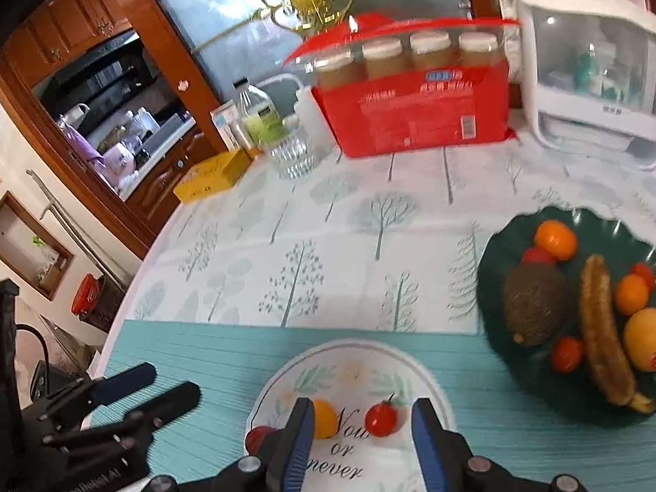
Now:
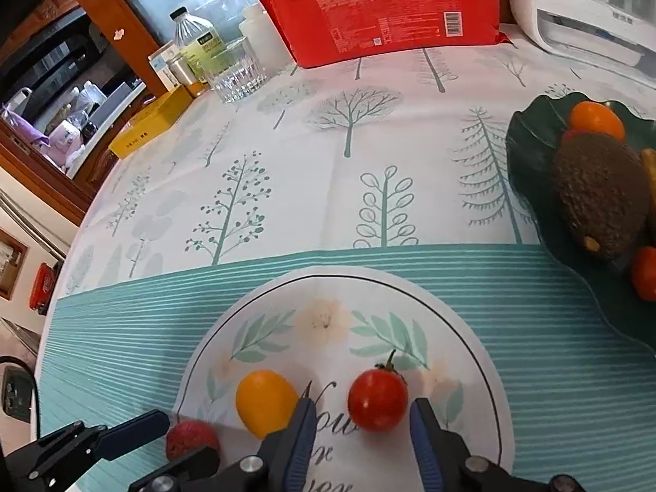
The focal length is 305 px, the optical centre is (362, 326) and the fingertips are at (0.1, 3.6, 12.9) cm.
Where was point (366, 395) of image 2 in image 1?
[375, 417]
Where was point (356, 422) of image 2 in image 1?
[368, 432]
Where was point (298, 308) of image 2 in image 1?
[339, 364]
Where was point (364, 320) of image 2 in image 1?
[378, 375]
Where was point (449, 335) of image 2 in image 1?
[428, 389]
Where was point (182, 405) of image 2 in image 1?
[255, 417]
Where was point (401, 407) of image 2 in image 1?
[394, 425]
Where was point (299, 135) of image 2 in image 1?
[343, 233]
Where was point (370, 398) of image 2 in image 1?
[377, 419]
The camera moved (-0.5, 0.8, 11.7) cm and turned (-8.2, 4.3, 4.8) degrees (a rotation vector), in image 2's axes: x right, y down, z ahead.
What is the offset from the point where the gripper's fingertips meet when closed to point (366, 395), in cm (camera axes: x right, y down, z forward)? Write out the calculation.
In image 1: (375, 417)
Lens distortion: too large to triangulate
Depth ≈ 12.8 cm
Right of the camera = (x - centre x) * depth / focal length = (366 - 362) * 12.8 / 305 = 0.2 cm
Down from the camera = (y - centre y) * depth / focal length = (395 - 326) * 12.8 / 305 = 2.9 cm
From the fingertips = (right, down, depth) - fingertips = (0.2, 2.9, 12.8) - (0.1, 3.6, 12.9) = (0.1, -0.7, -0.1) cm
Is that point where the fingertips would close? yes
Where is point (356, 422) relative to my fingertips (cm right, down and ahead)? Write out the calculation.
In image 1: (368, 432)
Lens distortion: too large to triangulate
Depth ≈ 13.2 cm
Right of the camera ≈ -0.3 cm
Down from the camera ≈ 4.3 cm
From the fingertips = (right, down, depth) - fingertips = (-0.3, 4.3, 13.2) - (0.1, 3.6, 12.9) = (-0.4, 0.7, 0.3) cm
Is that point where the fingertips would close? yes
